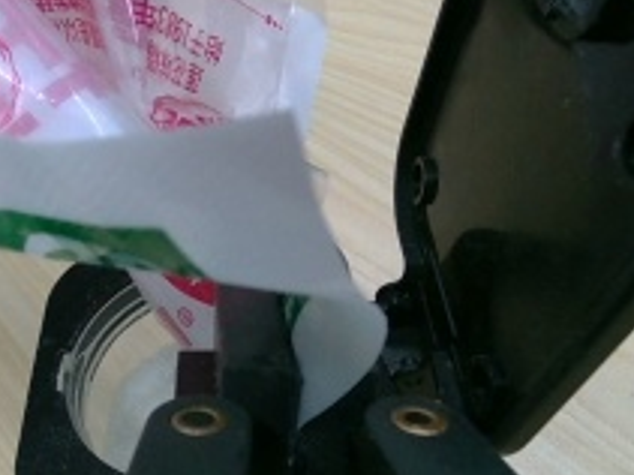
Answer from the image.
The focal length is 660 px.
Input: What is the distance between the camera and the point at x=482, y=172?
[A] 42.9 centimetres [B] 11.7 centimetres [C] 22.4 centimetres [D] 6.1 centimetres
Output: [B]
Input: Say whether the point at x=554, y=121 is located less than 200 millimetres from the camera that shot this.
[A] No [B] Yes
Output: [B]
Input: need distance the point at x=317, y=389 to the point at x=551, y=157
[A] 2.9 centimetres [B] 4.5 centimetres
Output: [B]
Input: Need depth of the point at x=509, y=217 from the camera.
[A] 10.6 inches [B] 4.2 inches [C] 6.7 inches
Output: [B]
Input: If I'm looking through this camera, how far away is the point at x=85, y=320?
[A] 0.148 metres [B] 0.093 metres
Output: [A]
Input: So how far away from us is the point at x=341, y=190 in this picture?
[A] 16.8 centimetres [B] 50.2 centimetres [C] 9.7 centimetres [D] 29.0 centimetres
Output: [D]
